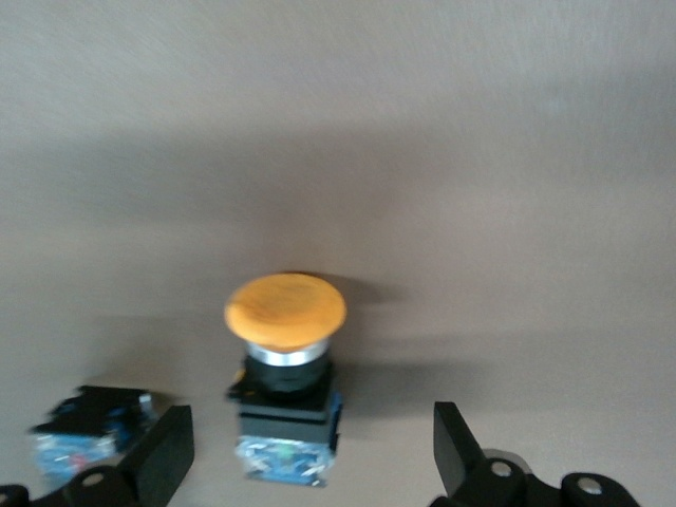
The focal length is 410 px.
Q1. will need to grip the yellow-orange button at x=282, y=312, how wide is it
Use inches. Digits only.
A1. 1.5

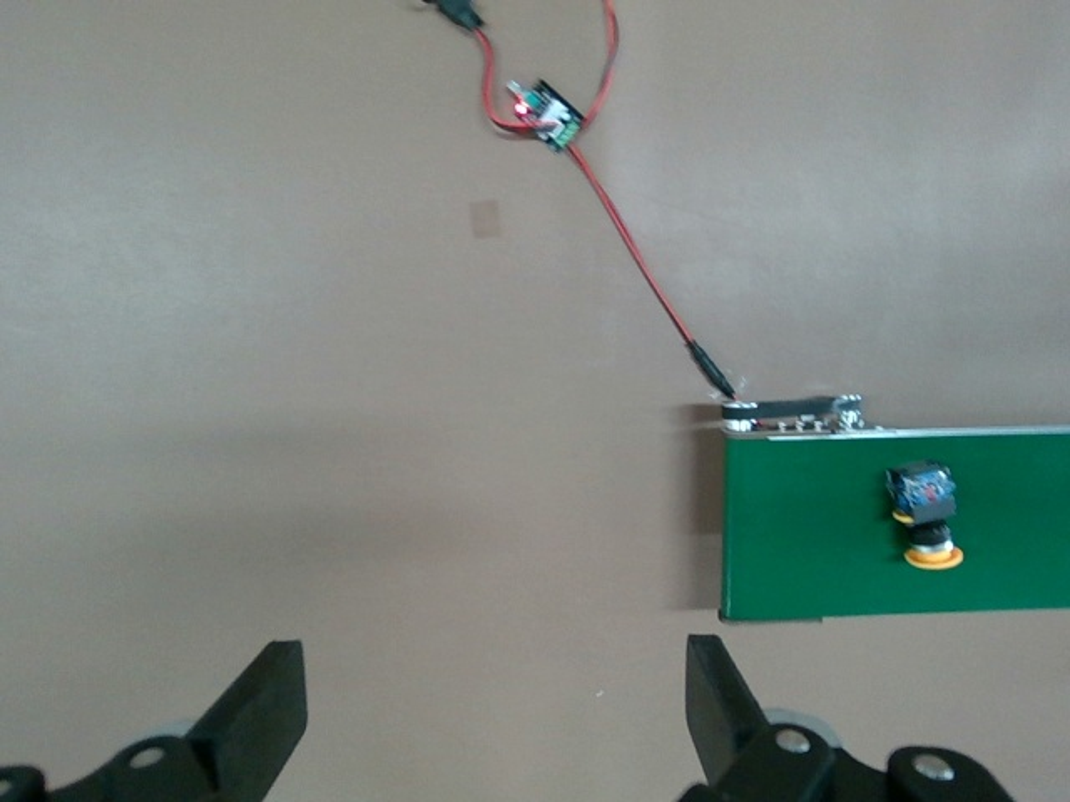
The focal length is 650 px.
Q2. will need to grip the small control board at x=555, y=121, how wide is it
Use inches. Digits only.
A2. 1.3

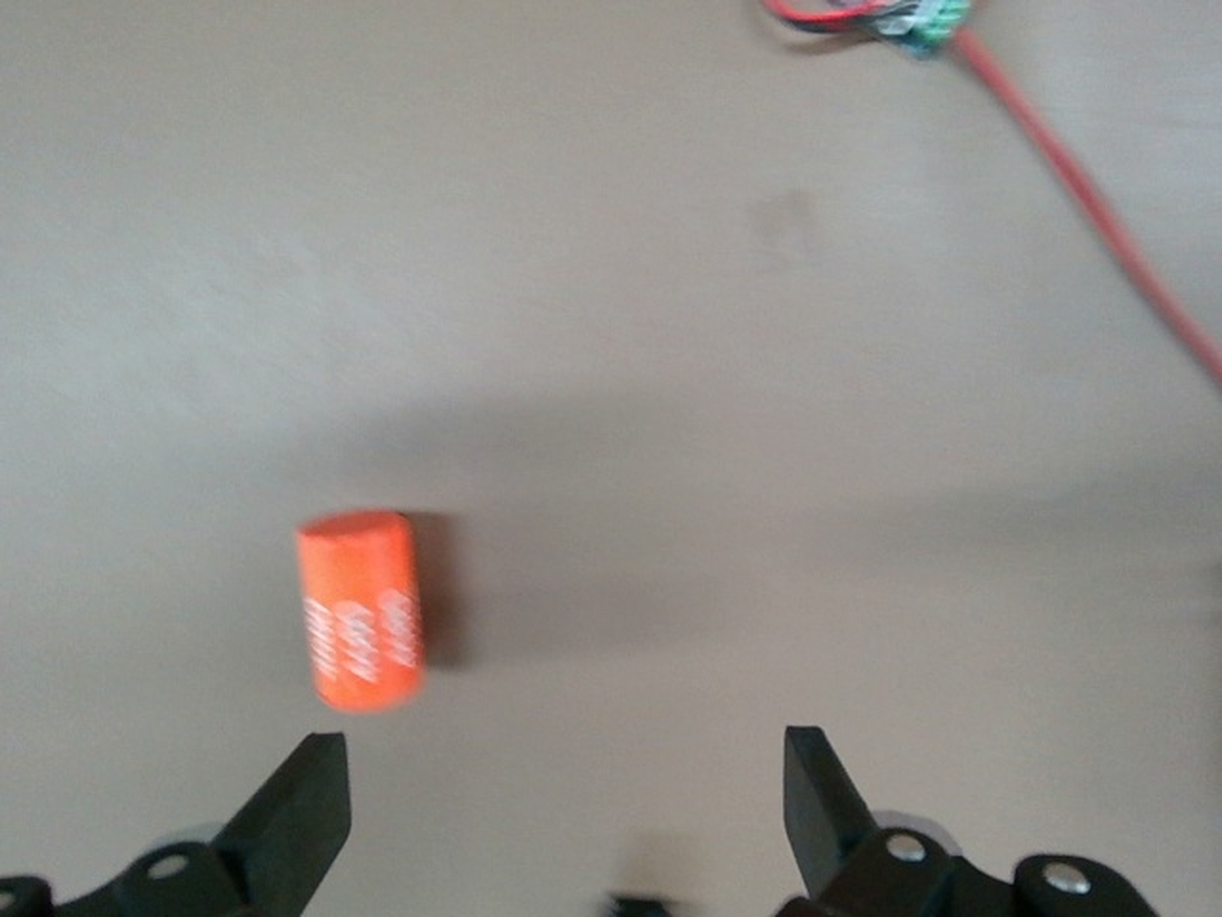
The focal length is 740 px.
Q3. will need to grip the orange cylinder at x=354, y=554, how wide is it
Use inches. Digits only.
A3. 1.9

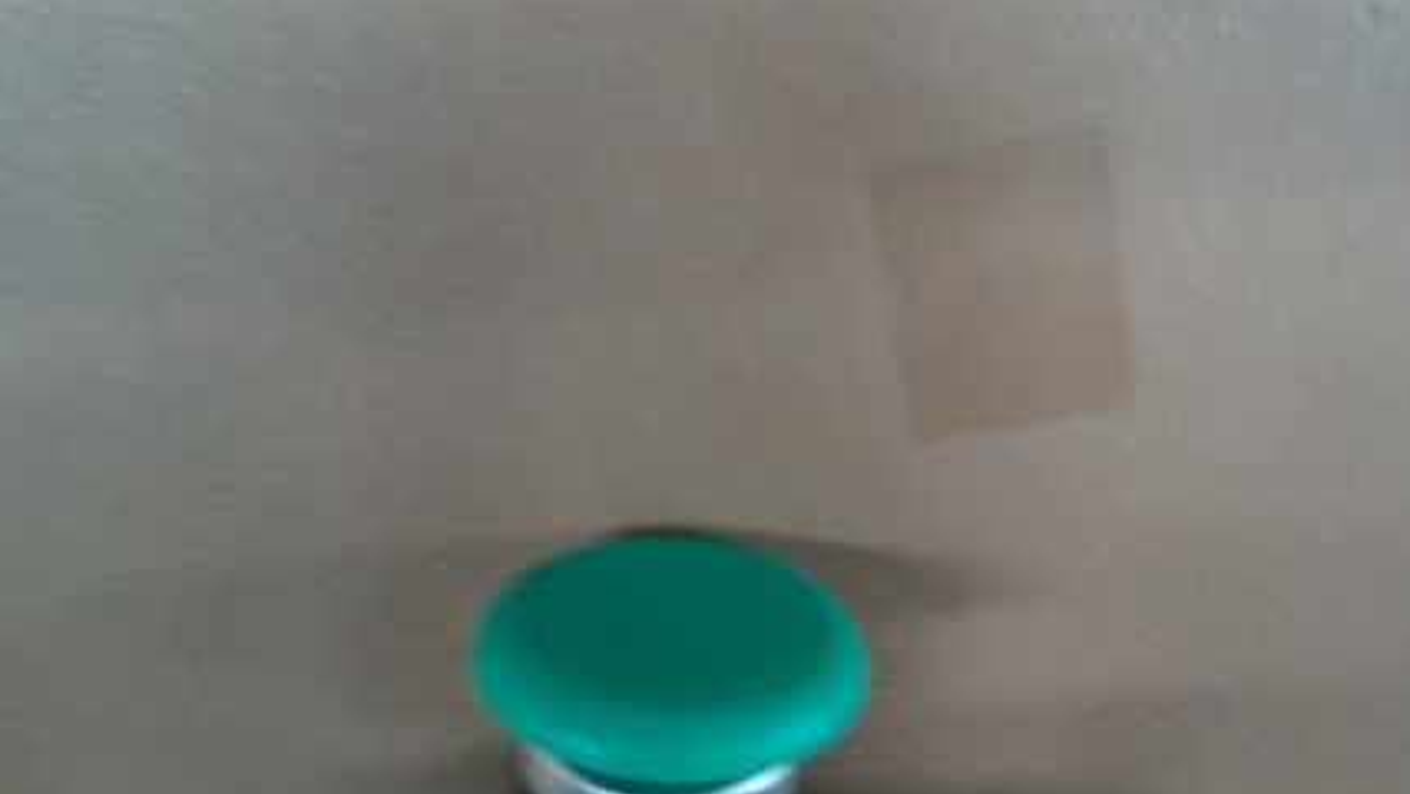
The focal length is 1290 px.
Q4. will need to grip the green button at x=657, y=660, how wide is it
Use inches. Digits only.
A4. 1.5

